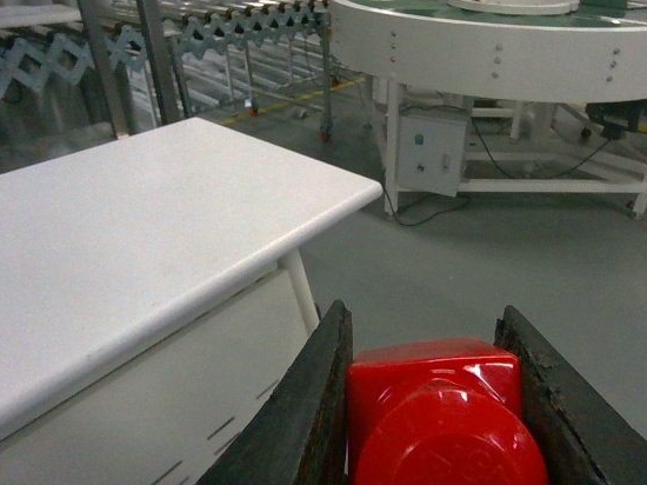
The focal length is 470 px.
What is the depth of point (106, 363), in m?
0.446
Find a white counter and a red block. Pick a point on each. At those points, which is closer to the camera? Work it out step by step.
White counter: pixel (138, 225), depth ≈ 61.7 cm
Red block: pixel (432, 407), depth ≈ 6.9 cm
Comparison: 6.9 < 61.7
Answer: red block
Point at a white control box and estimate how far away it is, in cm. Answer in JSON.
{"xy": [427, 152], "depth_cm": 183.4}
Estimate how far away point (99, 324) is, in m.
0.460
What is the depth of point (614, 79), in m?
1.561
